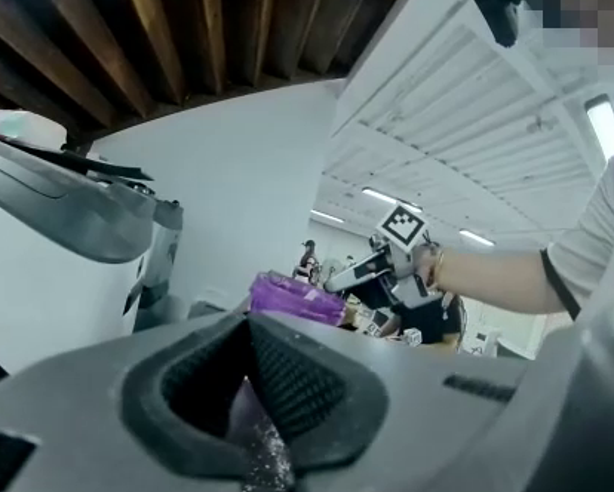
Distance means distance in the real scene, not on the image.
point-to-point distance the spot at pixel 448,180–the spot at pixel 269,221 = 9.6 feet
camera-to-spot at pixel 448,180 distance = 10.1 feet
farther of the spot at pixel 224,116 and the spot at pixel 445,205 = the spot at pixel 445,205
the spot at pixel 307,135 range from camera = 5.0 feet
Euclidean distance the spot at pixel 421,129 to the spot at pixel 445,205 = 7.6 feet
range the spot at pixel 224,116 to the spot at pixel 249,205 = 2.2 feet
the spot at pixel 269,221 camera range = 4.8 feet
